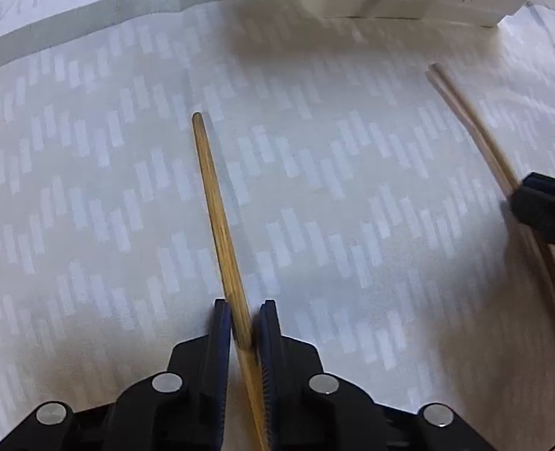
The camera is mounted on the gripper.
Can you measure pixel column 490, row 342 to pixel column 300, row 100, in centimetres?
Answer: About 13.6 centimetres, straight-line.
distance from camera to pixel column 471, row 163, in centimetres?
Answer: Depth: 15.5 centimetres.
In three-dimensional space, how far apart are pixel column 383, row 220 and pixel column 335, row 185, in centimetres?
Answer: My estimate is 2.4 centimetres.
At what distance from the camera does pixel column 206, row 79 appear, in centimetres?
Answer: It's about 14.3 centimetres away.
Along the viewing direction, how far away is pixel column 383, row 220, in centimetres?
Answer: The camera is 14.3 centimetres from pixel column 383, row 220.
